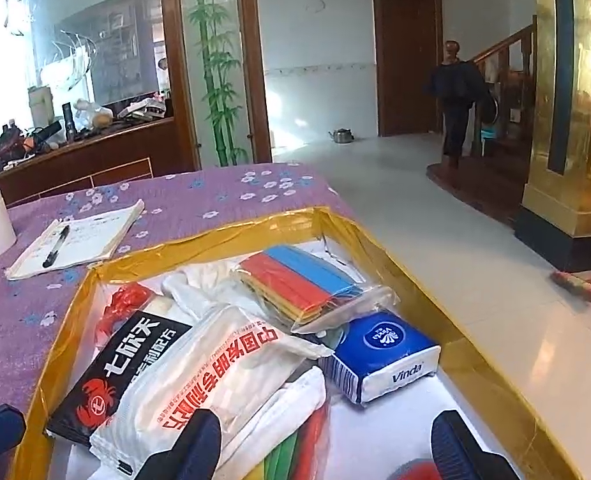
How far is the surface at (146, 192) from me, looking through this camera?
That's 0.7 meters.
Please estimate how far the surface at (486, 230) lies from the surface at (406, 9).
Straight line: 3.6 meters.
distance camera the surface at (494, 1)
I'd estimate 4.2 meters.
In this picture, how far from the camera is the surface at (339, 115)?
Approximately 4.7 meters.
